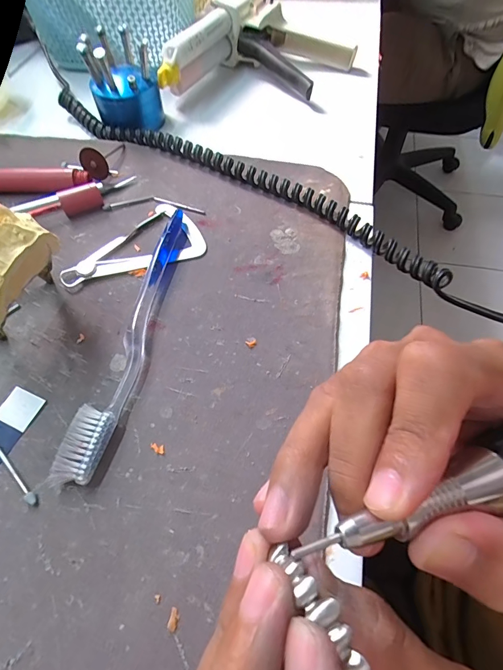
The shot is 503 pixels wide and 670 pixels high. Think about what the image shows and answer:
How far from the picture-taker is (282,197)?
0.299 m

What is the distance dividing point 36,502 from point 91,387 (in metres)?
0.062

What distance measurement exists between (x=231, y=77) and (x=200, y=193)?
0.225 metres

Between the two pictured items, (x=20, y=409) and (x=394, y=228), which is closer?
(x=20, y=409)

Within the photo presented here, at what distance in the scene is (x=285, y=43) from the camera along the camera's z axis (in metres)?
0.420

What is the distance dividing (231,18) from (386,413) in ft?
1.432

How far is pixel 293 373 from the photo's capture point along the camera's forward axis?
0.725 ft

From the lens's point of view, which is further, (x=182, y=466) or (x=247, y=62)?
(x=247, y=62)

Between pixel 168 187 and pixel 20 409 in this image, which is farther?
pixel 168 187

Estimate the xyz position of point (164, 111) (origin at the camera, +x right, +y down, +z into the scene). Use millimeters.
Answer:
(-86, -219, 375)

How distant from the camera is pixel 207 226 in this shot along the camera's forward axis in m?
0.286

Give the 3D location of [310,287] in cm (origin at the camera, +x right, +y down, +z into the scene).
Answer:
(3.9, -3.1, 25.4)

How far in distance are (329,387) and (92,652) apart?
0.472ft

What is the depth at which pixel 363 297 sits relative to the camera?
253 mm

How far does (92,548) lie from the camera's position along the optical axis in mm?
174

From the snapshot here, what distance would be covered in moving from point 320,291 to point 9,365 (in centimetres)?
19.5

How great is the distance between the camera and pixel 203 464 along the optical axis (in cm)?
19.3

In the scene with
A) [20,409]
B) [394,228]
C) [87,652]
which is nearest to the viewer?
[87,652]

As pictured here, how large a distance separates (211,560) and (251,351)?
0.109 meters

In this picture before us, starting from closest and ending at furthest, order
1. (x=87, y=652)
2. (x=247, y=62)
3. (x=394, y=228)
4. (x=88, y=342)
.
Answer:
(x=87, y=652)
(x=88, y=342)
(x=247, y=62)
(x=394, y=228)

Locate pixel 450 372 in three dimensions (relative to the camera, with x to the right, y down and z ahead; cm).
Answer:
(5.3, 1.0, 10.2)

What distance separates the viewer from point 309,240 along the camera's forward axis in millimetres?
278

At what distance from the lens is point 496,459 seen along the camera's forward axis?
0.111 meters
